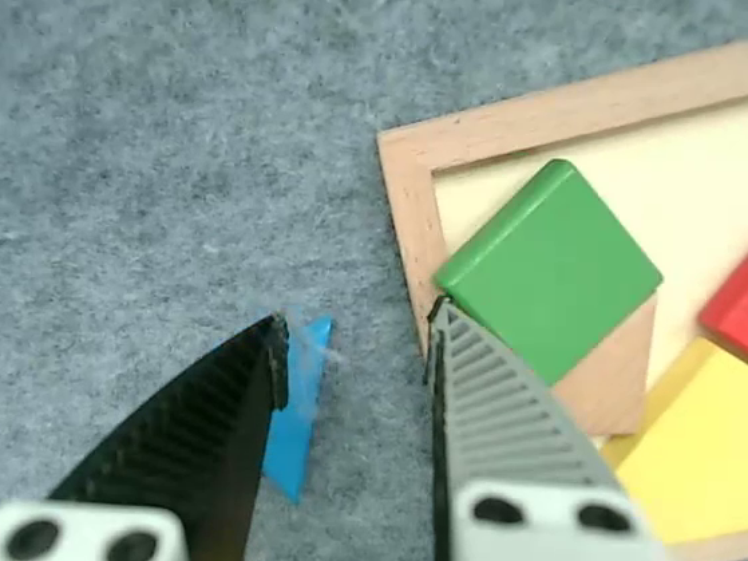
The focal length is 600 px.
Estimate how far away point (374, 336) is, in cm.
14.3
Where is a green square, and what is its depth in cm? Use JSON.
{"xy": [553, 273], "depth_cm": 12.3}
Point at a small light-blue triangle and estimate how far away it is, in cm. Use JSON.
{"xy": [288, 442], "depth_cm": 14.3}
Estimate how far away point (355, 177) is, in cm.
13.4
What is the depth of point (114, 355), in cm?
14.7
